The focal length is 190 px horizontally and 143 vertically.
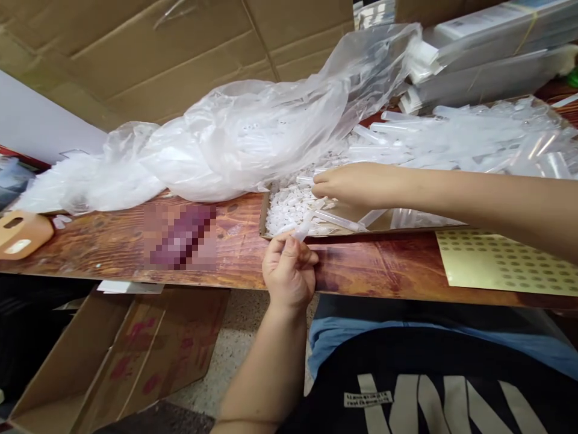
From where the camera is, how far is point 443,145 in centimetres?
27.8

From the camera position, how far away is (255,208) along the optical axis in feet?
1.283

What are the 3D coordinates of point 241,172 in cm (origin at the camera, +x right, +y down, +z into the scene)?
(-7.9, -9.9, 32.5)

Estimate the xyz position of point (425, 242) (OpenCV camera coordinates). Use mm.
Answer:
(187, 46, 258)

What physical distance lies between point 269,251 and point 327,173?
0.149 metres

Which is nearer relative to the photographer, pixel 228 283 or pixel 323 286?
pixel 323 286

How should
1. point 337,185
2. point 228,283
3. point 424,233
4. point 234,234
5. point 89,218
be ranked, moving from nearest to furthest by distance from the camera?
point 337,185 → point 424,233 → point 228,283 → point 234,234 → point 89,218

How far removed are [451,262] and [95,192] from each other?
78.4 centimetres

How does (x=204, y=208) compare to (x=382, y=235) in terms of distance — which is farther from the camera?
(x=204, y=208)

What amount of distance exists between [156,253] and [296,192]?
35.4 centimetres

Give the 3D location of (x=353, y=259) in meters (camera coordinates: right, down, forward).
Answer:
(0.093, 0.080, 0.273)

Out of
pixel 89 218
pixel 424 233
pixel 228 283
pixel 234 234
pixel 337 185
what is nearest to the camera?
pixel 337 185

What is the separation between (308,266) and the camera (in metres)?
0.268

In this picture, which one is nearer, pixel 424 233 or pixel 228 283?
pixel 424 233

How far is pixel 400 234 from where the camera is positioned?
27.2 cm

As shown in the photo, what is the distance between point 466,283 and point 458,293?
0.061 ft

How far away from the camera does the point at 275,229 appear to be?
0.328 m

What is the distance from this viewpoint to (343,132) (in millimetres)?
353

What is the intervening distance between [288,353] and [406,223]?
267 millimetres

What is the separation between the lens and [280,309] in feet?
0.729

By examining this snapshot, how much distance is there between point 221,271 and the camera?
1.096 ft

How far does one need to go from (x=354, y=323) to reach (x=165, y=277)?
0.368m

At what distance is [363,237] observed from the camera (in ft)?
0.921
